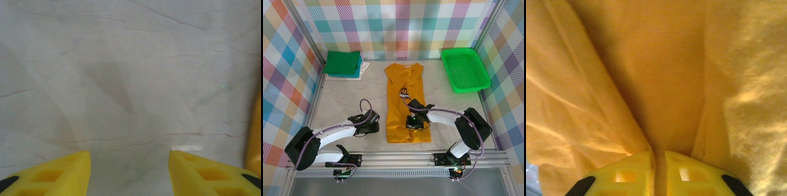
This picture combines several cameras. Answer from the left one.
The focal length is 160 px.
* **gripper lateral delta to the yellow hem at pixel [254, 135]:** right 3.3 inches
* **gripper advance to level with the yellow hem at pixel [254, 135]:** 0.6 inches
